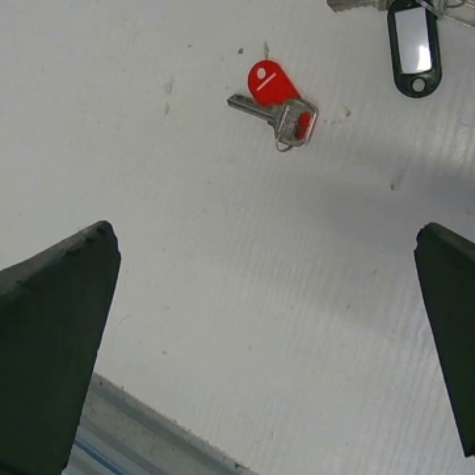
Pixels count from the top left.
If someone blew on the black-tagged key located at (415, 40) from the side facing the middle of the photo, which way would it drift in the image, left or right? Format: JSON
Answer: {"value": "right"}
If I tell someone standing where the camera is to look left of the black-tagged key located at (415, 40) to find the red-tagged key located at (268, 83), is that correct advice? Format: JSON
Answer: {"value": "yes"}
